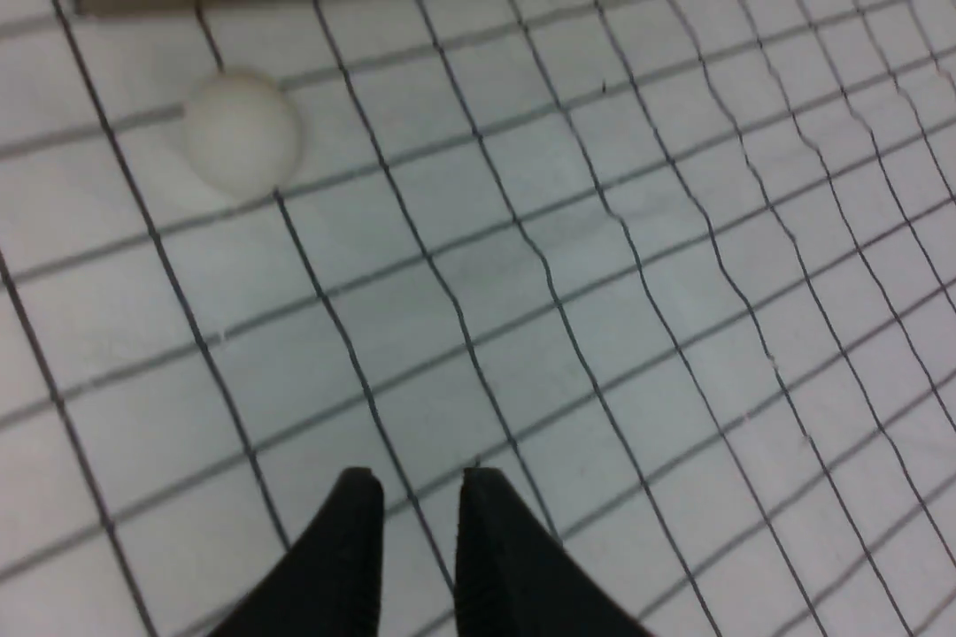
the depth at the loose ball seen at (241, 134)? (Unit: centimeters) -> 27.1 cm
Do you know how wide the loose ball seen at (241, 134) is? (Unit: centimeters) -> 4.4 cm
